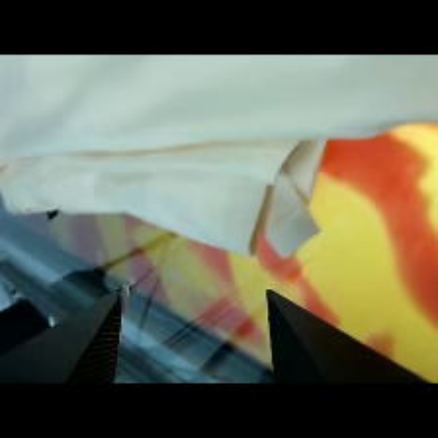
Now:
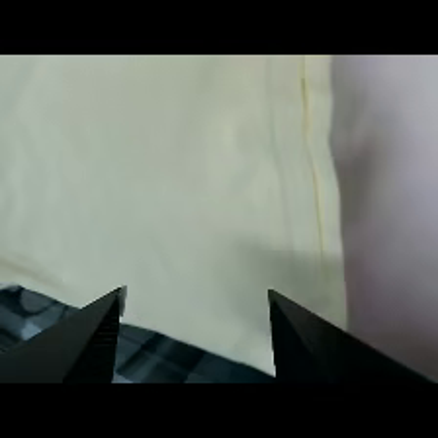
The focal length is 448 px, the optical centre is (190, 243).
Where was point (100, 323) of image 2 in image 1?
on the gripper
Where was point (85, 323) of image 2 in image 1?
on the gripper
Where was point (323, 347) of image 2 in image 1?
on the gripper
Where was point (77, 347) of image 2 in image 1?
on the gripper
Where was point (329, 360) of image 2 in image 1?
on the gripper
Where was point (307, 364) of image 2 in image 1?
on the gripper
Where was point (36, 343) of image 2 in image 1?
on the gripper
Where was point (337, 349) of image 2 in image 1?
on the gripper
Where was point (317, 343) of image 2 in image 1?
on the gripper
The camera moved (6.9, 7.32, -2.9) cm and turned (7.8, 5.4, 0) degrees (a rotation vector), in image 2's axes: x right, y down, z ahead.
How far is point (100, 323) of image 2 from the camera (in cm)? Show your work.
In image 1: it moves with the camera, so can't triangulate
Estimated depth ≈ 15.6 cm
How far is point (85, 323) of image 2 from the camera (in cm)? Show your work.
In image 1: it moves with the camera, so can't triangulate
Estimated depth ≈ 15.2 cm
